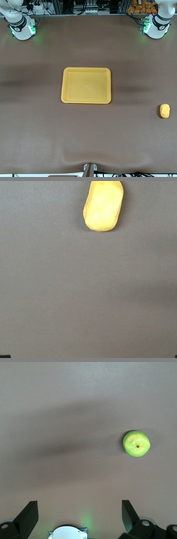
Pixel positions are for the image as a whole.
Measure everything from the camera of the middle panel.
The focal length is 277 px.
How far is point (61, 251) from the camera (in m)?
0.48
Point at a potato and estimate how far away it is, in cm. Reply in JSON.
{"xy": [103, 202], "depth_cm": 41.9}
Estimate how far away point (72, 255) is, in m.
0.49
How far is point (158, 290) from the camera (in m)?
0.50
